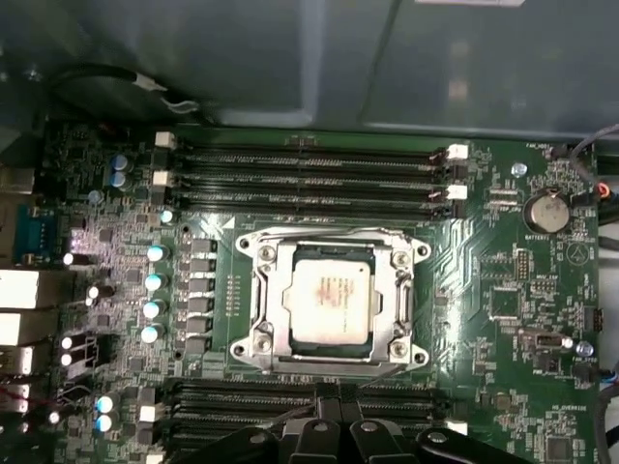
* **measured depth of the point at 74,333:** 20 cm
* **estimated depth of the cpu:** 19 cm
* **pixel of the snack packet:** not in the image
